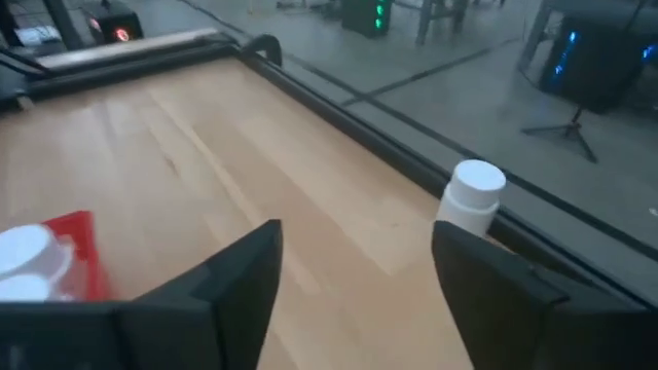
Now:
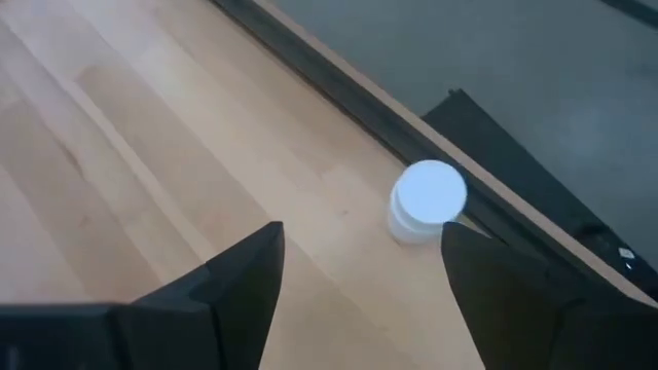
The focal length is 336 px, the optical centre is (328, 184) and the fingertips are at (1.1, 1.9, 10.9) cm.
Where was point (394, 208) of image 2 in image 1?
[449, 195]
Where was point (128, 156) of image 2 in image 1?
[219, 171]
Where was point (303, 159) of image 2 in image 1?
[362, 190]
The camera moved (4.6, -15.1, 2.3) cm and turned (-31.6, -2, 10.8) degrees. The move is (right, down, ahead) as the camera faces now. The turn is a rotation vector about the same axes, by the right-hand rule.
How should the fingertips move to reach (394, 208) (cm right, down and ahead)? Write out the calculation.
Same point in image 1: (449, 195)
Lens distortion: small
Without the rotation = (449, 195) rotated by (31.6, 2, -10.8) degrees = (465, -39)
Disparity in y = -39 - 208 = -247 px
Pixels from centre = -39 - 184 = -223 px
Depth = (focal length × move down - pixels from centre × move ahead) / disparity = (336 × (-15.1) - (-223) × 2.3) / (-247) = (-5073.6 - (-512.9)) / (-247) = -4560.7 / (-247) = 18.5 cm
Right of the camera = (x - centre x) × depth / focal length = (394 - 328) × 18.5 / 336 = 3.6 cm
Down from the camera = (y - centre y) × depth / focal length = (208 - 184) × 18.5 / 336 = 1.3 cm
From the fingertips = (right, down, depth) - fingertips = (3.6, 1.3, 18.5) - (1.1, 1.9, 10.9) = (2.5, -0.6, 7.6) cm
Between the fingers? no
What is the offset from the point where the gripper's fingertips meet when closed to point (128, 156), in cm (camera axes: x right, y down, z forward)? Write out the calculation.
Same point in image 1: (219, 171)
Lens distortion: small
Without the rotation = (219, 171) rotated by (31.6, 2, -10.8) degrees = (194, -12)
Disparity in y = -12 - 156 = -168 px
Pixels from centre = -12 - 184 = -196 px
Depth = (focal length × move down - pixels from centre × move ahead) / disparity = (336 × (-15.1) - (-196) × 2.3) / (-168) = (-5073.6 - (-450.8)) / (-168) = -4622.8 / (-168) = 27.5 cm
Right of the camera ≈ -16.6 cm
Down from the camera ≈ -2.3 cm
From the fingertips = (right, down, depth) - fingertips = (-16.6, -2.3, 27.5) - (1.1, 1.9, 10.9) = (-17.7, -4.2, 16.6) cm
Between the fingers? no
